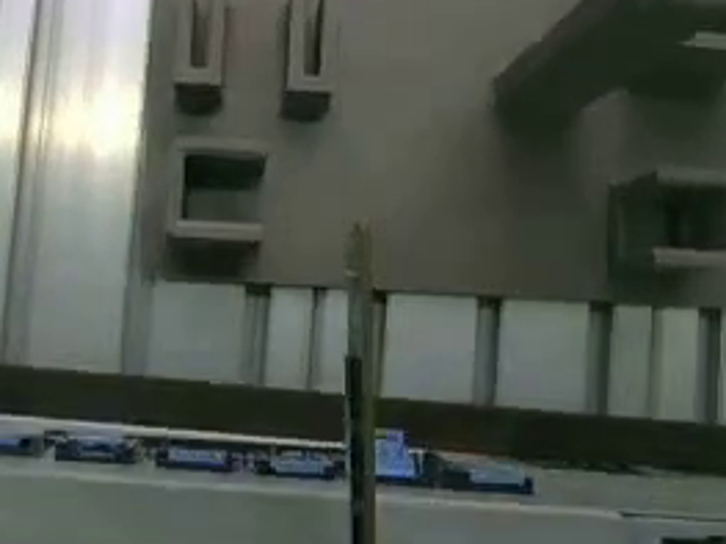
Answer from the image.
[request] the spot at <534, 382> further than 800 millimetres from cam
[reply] no
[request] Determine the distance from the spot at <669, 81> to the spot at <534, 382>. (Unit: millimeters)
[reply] 112 millimetres
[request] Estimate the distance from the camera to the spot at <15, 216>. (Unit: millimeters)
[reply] 359 millimetres
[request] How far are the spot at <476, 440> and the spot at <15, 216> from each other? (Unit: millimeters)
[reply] 169 millimetres
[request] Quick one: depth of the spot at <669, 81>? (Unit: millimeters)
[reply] 378 millimetres
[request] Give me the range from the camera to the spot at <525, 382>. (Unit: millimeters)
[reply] 379 millimetres
